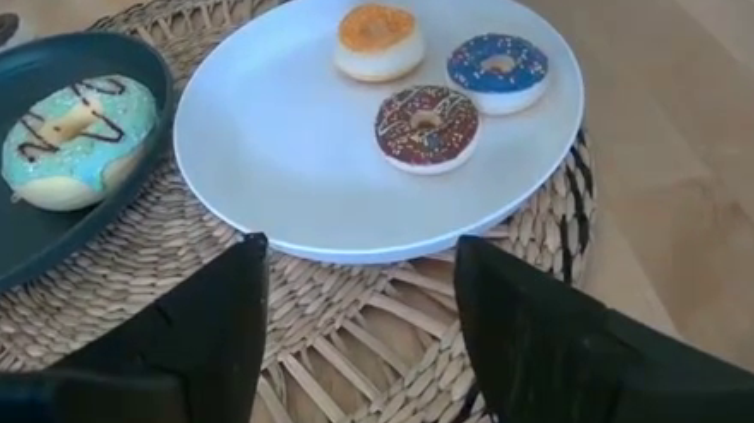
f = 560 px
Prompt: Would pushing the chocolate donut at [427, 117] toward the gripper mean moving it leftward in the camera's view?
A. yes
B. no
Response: A

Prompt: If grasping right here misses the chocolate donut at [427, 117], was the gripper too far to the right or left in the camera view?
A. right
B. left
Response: B

